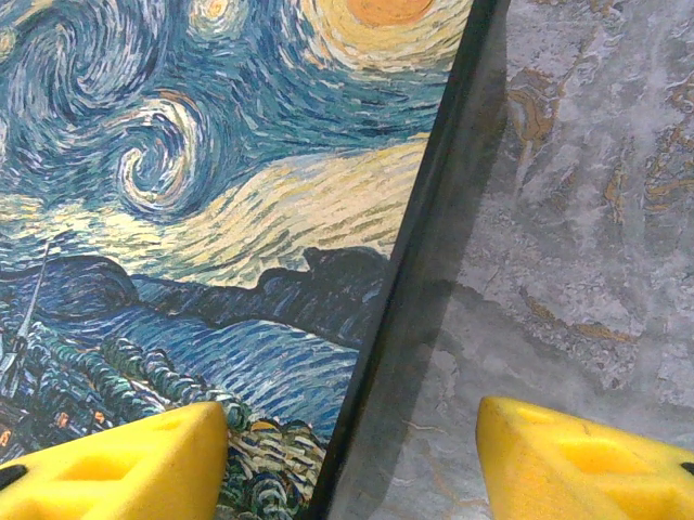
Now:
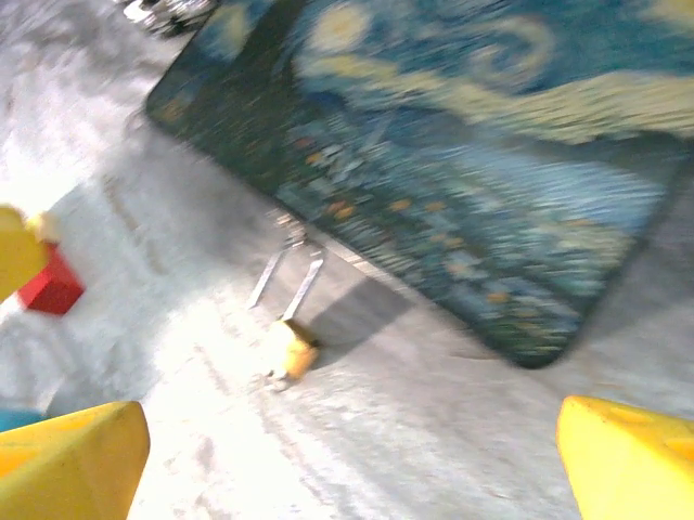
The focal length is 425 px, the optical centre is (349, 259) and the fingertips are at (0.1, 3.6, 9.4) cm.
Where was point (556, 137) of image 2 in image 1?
[223, 282]
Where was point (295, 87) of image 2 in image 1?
out of view
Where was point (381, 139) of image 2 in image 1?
[33, 317]
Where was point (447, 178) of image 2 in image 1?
[107, 370]
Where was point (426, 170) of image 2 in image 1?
[84, 360]
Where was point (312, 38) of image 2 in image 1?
out of view
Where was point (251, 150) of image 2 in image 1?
out of view
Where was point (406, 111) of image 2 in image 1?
[58, 266]
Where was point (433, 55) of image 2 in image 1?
[78, 174]
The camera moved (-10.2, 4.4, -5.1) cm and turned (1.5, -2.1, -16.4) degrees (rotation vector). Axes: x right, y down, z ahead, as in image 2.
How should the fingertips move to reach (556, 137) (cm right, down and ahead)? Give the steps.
Match in image 1: (223, 282)
Lens distortion: small
Corrected for the turn = (223, 282) rotated by (-1.5, 2.1, 16.4) degrees = (237, 259)
Disparity in x = 237 - 556 = -319 px
Pixels from centre = 237 - 349 = -112 px
Depth = (focal length × move right - pixels from centre × move ahead) / disparity = (425 × (-10.2) - (-112) × (-5.1)) / (-319) = (-4335 - 571.2) / (-319) = -4906.2 / (-319) = 15.4 cm
Right of the camera = (x - centre x) × depth / focal length = (556 - 349) × 15.4 / 425 = 7.5 cm
Down from the camera = (y - centre y) × depth / focal length = (137 - 259) × 15.4 / 425 = -4.4 cm
Offset = (right, down, depth) - fingertips = (7.5, -4.4, 15.4) - (0.1, 3.6, 9.4) = (7.4, -8.0, 6.0) cm
Between the fingers? no
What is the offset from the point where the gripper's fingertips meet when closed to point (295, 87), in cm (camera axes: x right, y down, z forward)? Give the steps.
Match in image 1: out of view, so can't triangulate
Depth by eye ≈ 20.0 cm
Right of the camera = (x - centre x) × depth / focal length = (295 - 349) × 20.0 / 425 = -2.5 cm
Down from the camera = (y - centre y) × depth / focal length = (87 - 259) × 20.0 / 425 = -8.1 cm
Offset = (right, down, depth) - fingertips = (-2.5, -8.1, 20.0) - (0.1, 3.6, 9.4) = (-2.6, -11.7, 10.6) cm
Between the fingers? no
